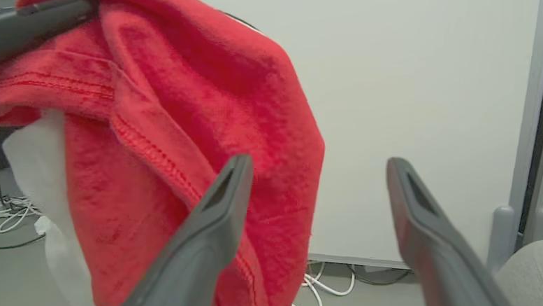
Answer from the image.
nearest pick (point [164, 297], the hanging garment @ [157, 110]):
point [164, 297]
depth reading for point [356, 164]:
728 millimeters
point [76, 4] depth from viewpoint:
150 millimeters
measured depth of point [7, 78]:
144 millimeters
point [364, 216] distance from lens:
765 millimeters
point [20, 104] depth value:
145 millimeters
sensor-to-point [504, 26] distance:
544 millimeters
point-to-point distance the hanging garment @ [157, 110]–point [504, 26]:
641 millimeters
